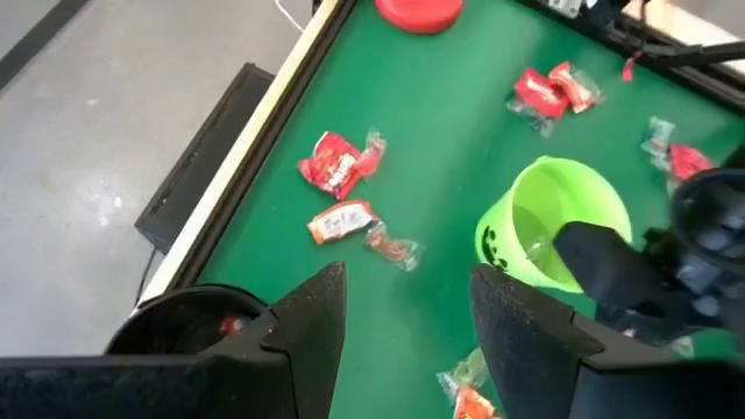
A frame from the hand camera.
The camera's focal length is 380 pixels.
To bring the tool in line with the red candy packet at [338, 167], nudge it left.
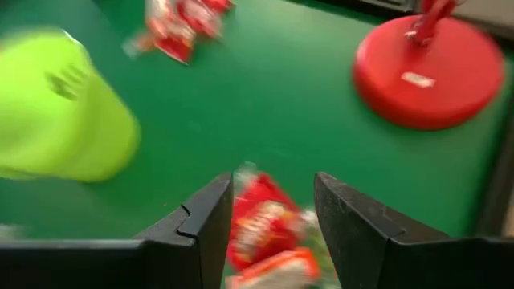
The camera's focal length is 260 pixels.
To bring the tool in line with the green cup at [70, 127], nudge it left.
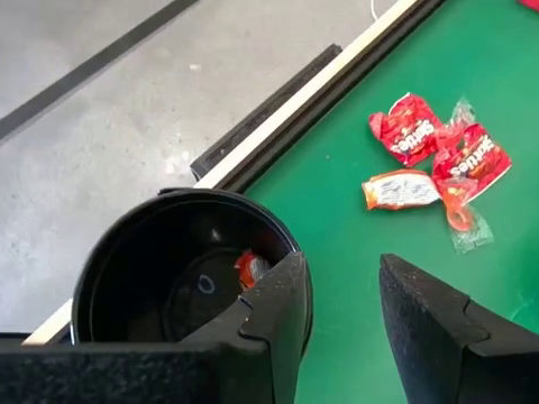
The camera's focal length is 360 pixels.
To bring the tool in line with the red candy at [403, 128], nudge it right.
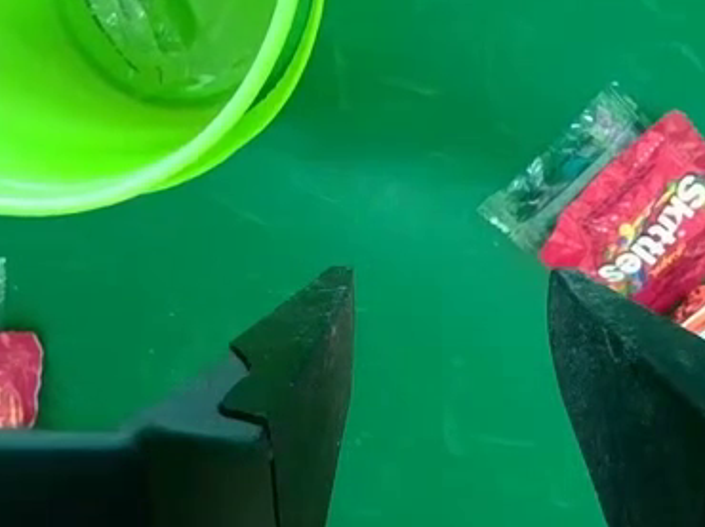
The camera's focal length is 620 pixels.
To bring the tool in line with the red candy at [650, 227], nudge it right.
